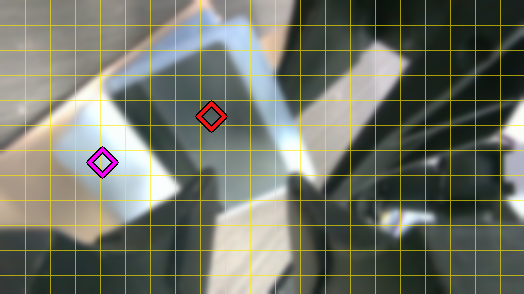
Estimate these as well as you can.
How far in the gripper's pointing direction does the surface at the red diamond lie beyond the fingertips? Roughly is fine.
1 inch

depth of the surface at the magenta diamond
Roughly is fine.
5 inches

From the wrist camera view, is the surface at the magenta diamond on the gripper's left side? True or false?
true

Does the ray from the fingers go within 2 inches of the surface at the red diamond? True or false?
true

